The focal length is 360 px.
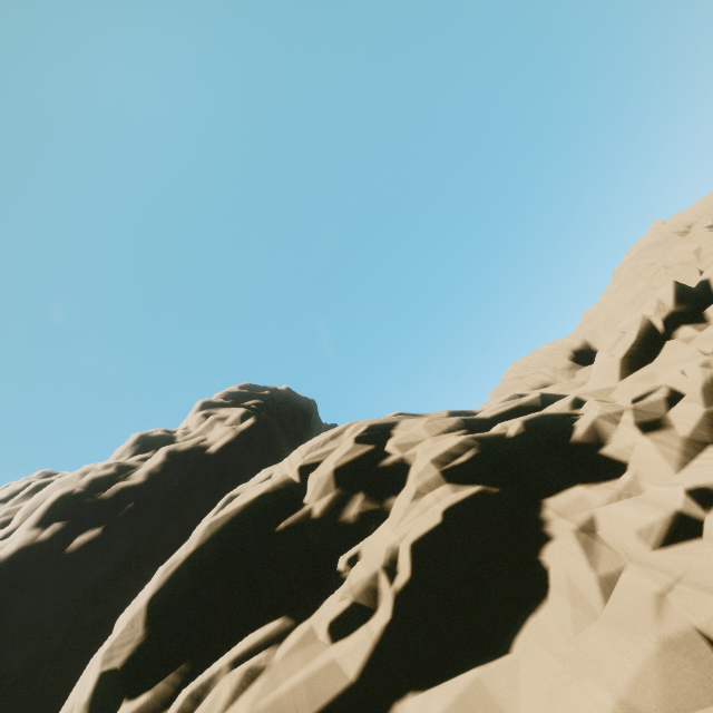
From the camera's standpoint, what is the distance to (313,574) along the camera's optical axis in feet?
36.1

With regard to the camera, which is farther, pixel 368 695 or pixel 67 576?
pixel 67 576

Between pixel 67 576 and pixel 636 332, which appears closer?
pixel 636 332

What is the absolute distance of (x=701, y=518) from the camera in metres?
7.50

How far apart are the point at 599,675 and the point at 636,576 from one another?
2052 mm

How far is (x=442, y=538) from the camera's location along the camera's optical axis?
9398 millimetres

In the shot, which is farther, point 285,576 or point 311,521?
point 311,521

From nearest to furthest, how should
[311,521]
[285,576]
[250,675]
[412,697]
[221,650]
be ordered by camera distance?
[412,697] < [250,675] < [221,650] < [285,576] < [311,521]

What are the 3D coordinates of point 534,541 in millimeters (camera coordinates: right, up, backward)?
(4392, -4585, -8812)

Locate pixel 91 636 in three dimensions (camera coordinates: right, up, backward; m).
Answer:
(-15.81, -16.74, -21.30)

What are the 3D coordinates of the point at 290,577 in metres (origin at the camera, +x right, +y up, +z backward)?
(-2.08, -6.95, -11.21)

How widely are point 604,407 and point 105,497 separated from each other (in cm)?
3256

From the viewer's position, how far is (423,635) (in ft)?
27.1

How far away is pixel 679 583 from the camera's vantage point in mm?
6609

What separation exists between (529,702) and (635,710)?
1665mm

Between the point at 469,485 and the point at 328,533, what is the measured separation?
16.4 feet

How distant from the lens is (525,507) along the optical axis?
31.9 feet

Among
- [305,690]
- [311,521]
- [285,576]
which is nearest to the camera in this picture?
[305,690]

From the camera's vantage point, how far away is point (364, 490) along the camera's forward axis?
12406 millimetres

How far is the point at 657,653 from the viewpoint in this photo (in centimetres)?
587

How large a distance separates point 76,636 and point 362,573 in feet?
77.1

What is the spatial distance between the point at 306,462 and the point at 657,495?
429 inches

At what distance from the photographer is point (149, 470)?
96.1 ft
